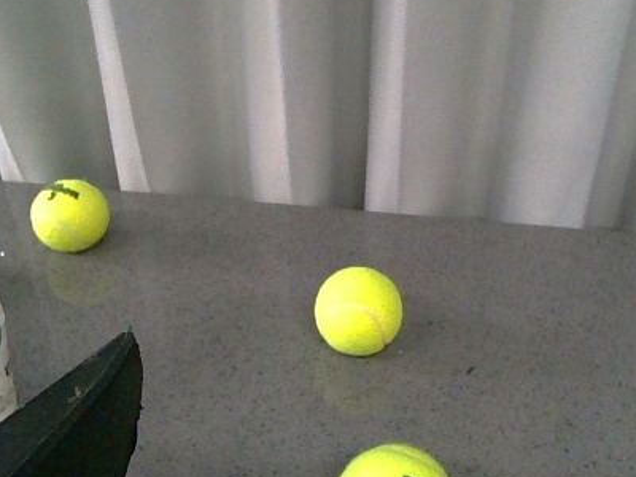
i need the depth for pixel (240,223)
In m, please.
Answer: 0.667
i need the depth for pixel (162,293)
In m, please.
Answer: 0.567
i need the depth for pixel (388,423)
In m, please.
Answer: 0.438
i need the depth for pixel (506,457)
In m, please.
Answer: 0.414
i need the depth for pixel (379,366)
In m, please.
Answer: 0.486
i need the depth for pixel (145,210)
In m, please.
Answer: 0.687
